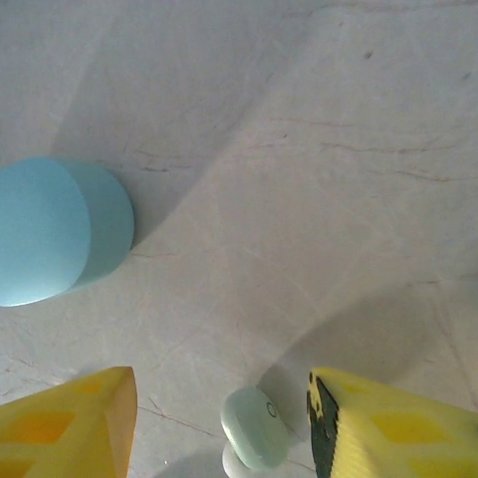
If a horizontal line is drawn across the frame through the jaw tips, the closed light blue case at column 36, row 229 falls above it.
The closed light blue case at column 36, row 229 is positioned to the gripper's left.
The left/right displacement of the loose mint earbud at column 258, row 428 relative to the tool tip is 1.0 cm right.
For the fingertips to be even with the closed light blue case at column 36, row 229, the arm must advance 3.0 cm.
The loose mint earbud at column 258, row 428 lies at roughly 10.2 cm from the camera.
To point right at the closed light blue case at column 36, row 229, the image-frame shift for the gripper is up.
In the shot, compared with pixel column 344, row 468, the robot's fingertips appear higher.
